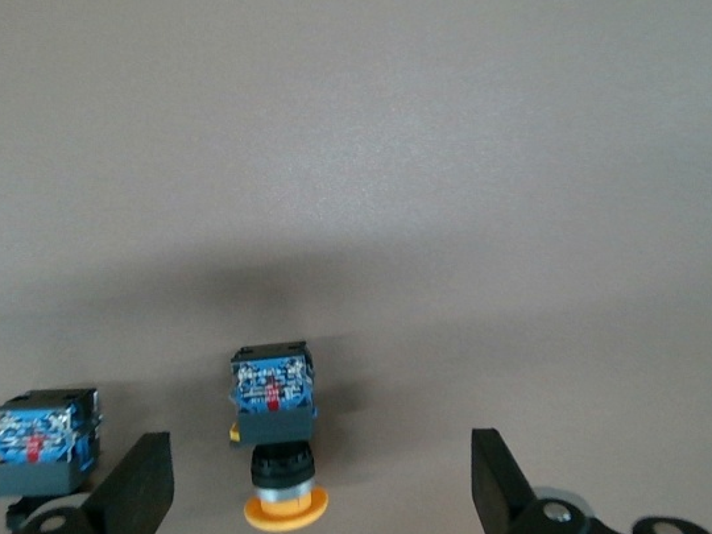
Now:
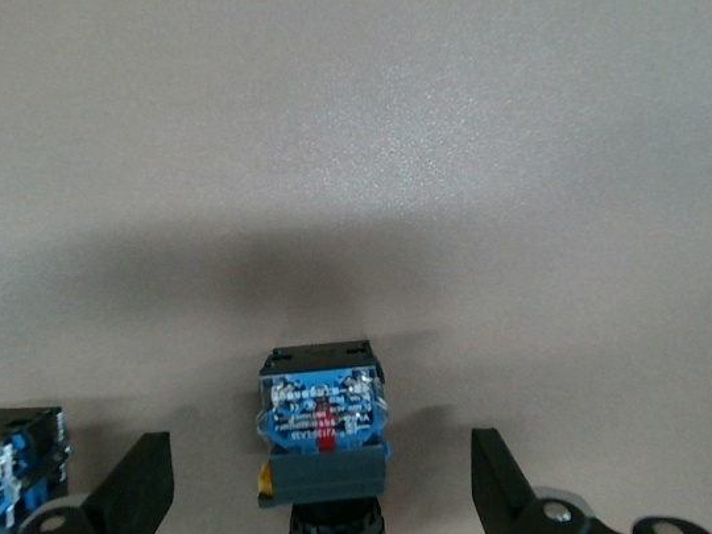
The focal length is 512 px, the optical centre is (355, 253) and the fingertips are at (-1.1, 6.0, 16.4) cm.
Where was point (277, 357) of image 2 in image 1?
[243, 352]
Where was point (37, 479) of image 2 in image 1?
[84, 433]
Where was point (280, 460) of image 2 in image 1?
[244, 417]
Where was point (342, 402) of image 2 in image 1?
[283, 379]
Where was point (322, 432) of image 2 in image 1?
[270, 398]
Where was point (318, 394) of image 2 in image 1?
[268, 374]
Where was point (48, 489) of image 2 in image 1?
[88, 442]
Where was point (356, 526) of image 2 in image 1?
[293, 460]
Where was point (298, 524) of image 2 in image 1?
[255, 459]
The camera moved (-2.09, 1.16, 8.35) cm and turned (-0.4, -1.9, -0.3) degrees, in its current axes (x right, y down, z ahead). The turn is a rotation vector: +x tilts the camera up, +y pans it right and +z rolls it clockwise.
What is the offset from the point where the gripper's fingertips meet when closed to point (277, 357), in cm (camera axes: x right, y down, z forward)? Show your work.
In image 1: (243, 352)
Lens distortion: small
Corrected for the turn = (243, 352) rotated by (0.4, 1.9, 0.3) degrees = (260, 347)
Parallax in x = 260 − 277 = -17 px
Pixels from centre = 260 − 355 = -95 px
Depth = (focal length × move right − pixels from centre × move ahead) ÷ parallax = (512 × (-2.09) − (-95) × 8.35) ÷ (-17) = (-1070.08 − (-793.25)) ÷ (-17) = -276.83 ÷ (-17) = 16.3 cm
Right of the camera = (x − centre x) × depth ÷ focal length = (277 − 355) × 16.3 ÷ 512 = -2.5 cm
Down from the camera = (y − centre y) × depth ÷ focal length = (357 − 253) × 16.3 ÷ 512 = 3.3 cm
Offset = (right, down, depth) − fingertips = (-2.5, 3.3, 16.3) − (-1.1, 6.0, 16.4) = (-1.4, -2.7, -0.1) cm
Is that point where the fingertips would close? no
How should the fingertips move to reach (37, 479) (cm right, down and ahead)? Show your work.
In image 1: (84, 433)
Lens distortion: small
Corrected for the turn = (84, 433) rotated by (0.4, 1.9, 0.3) degrees = (105, 425)
Parallax in x = 105 − 37 = 68 px
Pixels from centre = 105 − 355 = -250 px
Depth = (focal length × move right − pixels from centre × move ahead) ÷ parallax = (512 × (-2.09) − (-250) × 8.35) ÷ 68 = (-1070.08 − (-2087.5)) ÷ 68 = 1017.42 ÷ 68 = 15.0 cm
Right of the camera = (x − centre x) × depth ÷ focal length = (37 − 355) × 15.0 ÷ 512 = -9.3 cm
Down from the camera = (y − centre y) × depth ÷ focal length = (479 − 253) × 15.0 ÷ 512 = 6.6 cm
Offset = (right, down, depth) − fingertips = (-9.3, 6.6, 15.0) − (-1.1, 6.0, 16.4) = (-8.2, 0.6, -1.4) cm
Is that point where the fingertips would close? no
